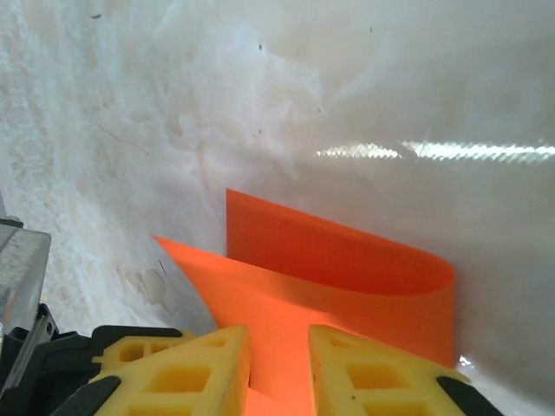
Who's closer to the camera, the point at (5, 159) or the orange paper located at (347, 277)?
The orange paper located at (347, 277)
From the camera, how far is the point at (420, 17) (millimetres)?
80 millimeters
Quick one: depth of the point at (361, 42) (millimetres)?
91 millimeters
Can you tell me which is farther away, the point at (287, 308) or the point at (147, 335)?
The point at (147, 335)
